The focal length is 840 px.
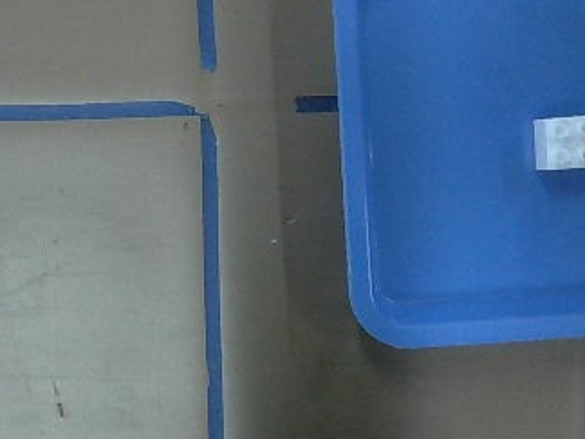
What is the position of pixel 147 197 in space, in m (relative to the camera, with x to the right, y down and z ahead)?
(-0.094, -0.014, 0.534)

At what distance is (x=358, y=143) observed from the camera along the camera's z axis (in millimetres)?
516

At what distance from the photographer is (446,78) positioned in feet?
1.801

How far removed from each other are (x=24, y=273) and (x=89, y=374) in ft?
0.259

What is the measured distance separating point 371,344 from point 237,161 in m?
0.148

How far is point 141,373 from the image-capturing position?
1.775 ft

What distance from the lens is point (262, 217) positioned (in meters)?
0.543

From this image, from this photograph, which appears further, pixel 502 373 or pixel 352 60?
pixel 502 373

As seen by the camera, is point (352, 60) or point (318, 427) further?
point (318, 427)

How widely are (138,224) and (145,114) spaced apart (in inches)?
2.80

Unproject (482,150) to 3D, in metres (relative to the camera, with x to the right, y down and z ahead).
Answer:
(0.121, -0.044, 0.555)

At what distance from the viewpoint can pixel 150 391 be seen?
0.542 m

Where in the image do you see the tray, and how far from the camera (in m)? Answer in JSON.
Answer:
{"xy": [520, 326], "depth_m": 0.537}

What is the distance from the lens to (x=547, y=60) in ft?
1.820

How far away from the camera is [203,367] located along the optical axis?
1.788 ft

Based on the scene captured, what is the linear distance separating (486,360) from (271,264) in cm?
15.4

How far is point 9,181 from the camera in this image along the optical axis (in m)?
0.524
